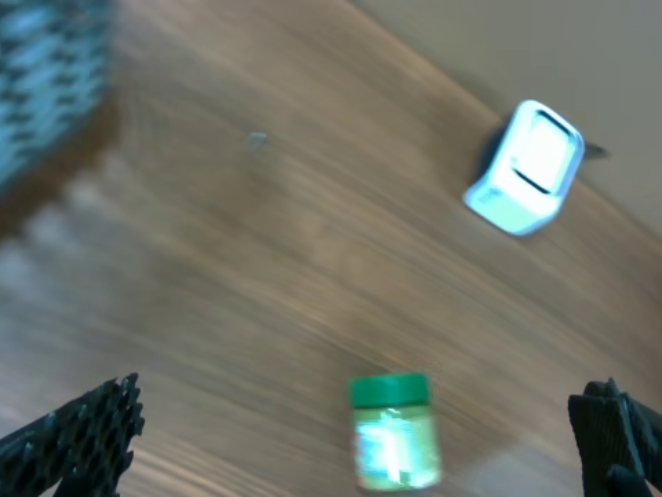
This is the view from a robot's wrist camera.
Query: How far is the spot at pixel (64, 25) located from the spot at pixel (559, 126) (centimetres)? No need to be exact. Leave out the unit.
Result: 47
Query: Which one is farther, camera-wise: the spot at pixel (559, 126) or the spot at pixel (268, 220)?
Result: spot at pixel (559, 126)
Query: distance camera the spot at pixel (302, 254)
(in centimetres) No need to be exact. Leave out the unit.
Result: 41
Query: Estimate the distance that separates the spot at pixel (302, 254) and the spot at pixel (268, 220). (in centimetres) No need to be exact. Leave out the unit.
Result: 4
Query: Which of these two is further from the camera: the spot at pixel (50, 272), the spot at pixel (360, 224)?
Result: spot at pixel (360, 224)
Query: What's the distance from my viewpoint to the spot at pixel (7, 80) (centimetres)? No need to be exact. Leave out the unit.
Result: 22
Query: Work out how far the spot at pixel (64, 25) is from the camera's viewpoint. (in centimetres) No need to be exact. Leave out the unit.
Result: 23
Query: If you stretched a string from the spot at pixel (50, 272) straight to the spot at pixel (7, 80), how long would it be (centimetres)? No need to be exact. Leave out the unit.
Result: 15
